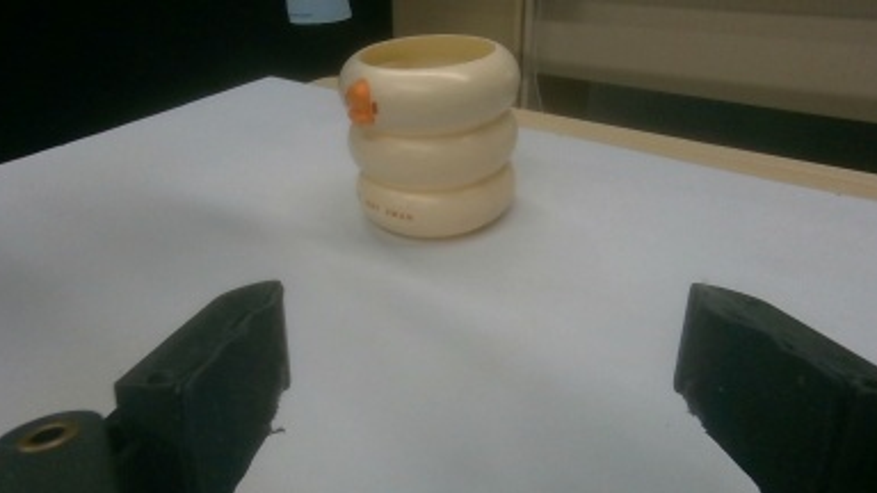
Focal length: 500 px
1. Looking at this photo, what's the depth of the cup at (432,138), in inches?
~10.5in
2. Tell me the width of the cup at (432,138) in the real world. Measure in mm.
~94mm
